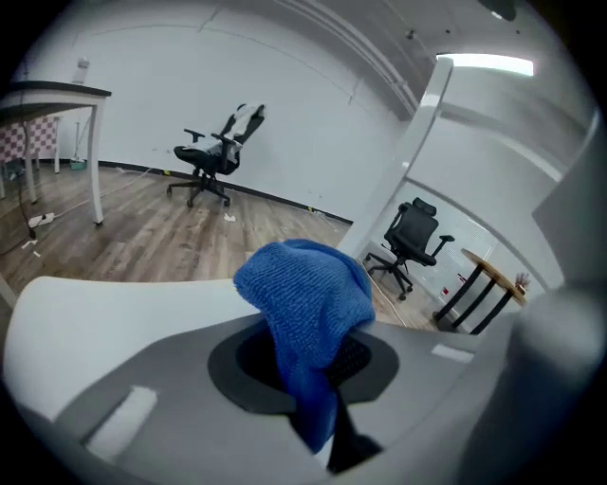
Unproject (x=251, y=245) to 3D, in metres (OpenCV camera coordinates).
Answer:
(-0.344, 0.047, 0.986)

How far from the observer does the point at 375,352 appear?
6.2cm

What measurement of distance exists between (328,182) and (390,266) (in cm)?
177.7

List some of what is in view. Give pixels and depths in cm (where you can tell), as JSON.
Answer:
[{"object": "table", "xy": [57, 105]}, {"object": "blue cloth", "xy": [308, 313], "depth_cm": 6.5}, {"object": "seat", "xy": [104, 303]}]

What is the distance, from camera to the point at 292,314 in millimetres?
65

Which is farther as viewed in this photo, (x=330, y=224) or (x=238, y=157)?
(x=330, y=224)

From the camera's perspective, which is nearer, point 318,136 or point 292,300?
point 292,300

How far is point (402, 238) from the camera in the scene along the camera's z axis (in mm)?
1300

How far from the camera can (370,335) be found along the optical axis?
0.065m

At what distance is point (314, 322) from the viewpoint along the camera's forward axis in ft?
0.213

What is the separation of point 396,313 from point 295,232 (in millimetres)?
1204

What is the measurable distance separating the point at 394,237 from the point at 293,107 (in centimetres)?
216.0

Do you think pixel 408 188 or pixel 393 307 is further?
pixel 408 188

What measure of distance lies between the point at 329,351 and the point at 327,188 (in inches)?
106.63

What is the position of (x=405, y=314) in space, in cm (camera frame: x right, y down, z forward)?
(89.1, 64.5, 97.0)

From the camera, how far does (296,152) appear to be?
6.569 ft

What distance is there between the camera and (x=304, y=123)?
1.784m

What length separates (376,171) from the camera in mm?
2626
